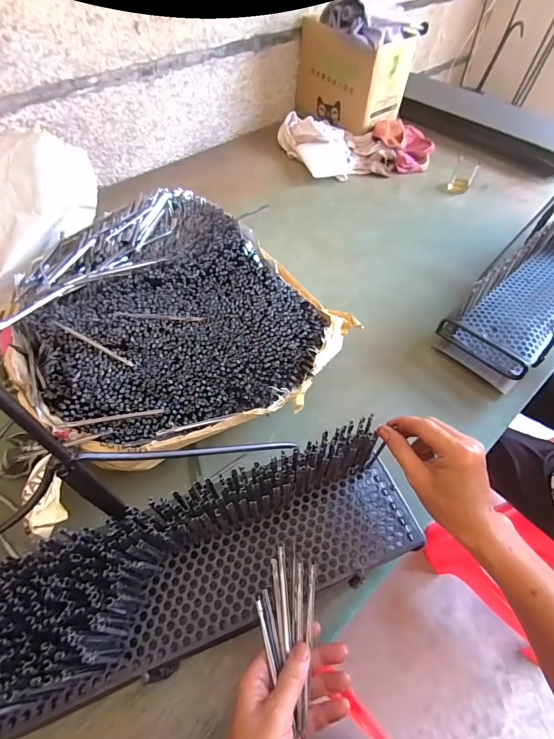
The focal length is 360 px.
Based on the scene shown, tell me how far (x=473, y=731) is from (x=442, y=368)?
0.88 metres

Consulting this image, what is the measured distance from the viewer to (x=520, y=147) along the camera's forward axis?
41.16 inches

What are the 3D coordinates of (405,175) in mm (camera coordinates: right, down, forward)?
(379, -570, 1052)

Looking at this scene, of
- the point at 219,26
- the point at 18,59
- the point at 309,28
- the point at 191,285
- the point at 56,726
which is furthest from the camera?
the point at 309,28

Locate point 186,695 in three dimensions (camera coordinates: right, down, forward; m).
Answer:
(-0.096, 0.348, 0.382)

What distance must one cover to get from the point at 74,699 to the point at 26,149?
85.2 centimetres

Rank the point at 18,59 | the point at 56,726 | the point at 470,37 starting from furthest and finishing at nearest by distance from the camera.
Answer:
the point at 470,37 > the point at 18,59 > the point at 56,726

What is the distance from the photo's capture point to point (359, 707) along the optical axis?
0.73 metres

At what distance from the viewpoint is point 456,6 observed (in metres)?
1.53

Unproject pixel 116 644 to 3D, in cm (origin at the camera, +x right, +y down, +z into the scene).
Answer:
(-15.1, 25.9, 33.7)

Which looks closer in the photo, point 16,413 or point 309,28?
point 16,413

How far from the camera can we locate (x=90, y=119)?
856 mm

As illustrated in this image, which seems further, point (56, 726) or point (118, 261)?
point (118, 261)

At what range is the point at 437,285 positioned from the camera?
75.9 cm

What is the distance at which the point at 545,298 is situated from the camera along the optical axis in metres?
0.63

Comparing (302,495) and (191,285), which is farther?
(191,285)

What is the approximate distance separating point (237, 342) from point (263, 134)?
937 millimetres

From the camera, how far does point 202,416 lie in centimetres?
48.5

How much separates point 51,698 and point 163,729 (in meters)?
0.12

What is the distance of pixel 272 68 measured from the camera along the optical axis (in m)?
1.10

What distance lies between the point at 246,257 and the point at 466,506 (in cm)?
49.9

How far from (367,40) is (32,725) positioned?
1365 mm

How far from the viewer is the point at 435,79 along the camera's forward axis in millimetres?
1608
